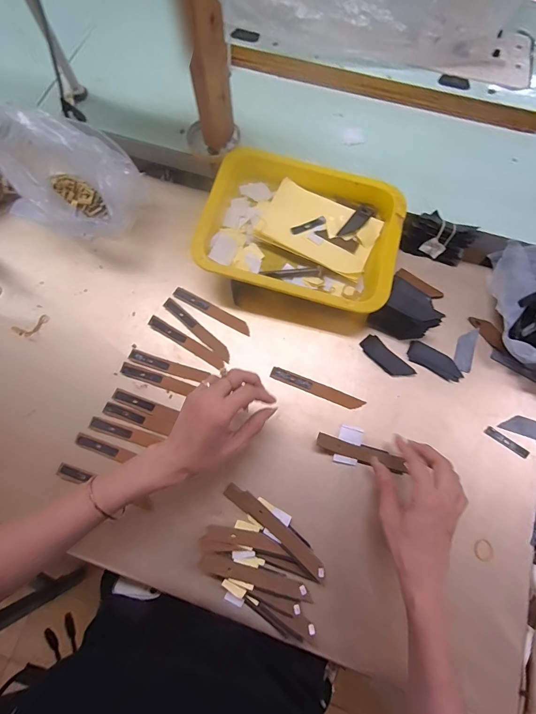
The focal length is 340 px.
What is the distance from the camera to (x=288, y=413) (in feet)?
1.450

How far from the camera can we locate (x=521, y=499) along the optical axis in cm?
40.7

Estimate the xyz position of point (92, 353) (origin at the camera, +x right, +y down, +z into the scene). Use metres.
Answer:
(-0.236, -0.005, 0.464)

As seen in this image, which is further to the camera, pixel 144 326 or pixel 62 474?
pixel 144 326

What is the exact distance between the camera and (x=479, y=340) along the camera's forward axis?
466 millimetres

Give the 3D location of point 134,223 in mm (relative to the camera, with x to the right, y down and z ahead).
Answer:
(-190, -191, 493)

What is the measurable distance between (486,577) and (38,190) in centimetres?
71.3

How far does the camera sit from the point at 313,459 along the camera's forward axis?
429mm

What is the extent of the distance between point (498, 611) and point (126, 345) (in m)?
0.543

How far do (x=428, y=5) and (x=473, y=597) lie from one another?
2.632ft

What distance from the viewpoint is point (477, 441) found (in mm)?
430

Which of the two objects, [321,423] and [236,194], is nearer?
[321,423]

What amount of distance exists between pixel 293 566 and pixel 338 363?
0.806 feet

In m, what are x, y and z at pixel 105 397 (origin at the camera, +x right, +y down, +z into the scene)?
(-0.211, 0.053, 0.447)

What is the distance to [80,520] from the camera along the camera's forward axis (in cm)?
32.9

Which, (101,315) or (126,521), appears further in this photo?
(101,315)

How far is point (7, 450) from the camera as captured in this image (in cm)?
42.7

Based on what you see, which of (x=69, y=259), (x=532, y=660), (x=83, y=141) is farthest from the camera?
(x=69, y=259)

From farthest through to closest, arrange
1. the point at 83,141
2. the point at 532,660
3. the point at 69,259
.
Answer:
the point at 69,259, the point at 83,141, the point at 532,660

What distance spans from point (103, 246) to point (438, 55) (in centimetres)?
60.9

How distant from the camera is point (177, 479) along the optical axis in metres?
0.349

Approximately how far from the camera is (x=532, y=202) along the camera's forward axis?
0.518 m

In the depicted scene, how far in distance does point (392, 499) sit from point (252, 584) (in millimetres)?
179
